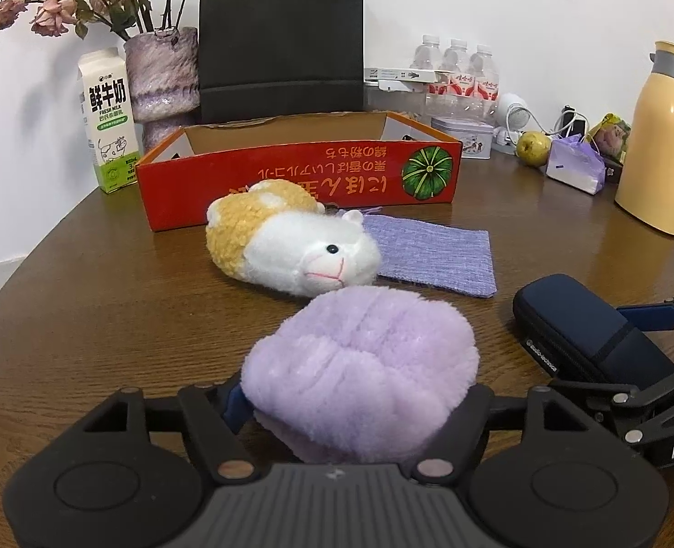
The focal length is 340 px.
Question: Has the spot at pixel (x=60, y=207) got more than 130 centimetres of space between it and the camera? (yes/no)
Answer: No

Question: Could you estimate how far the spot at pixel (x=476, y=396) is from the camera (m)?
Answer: Approximately 0.092 metres

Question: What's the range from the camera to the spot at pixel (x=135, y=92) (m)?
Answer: Approximately 0.396 metres

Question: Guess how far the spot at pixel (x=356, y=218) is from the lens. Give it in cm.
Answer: Approximately 21.2 centimetres

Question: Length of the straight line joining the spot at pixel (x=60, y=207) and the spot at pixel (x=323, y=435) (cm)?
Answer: Approximately 80.1 centimetres

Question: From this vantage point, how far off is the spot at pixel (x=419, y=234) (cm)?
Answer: Approximately 28.4 centimetres

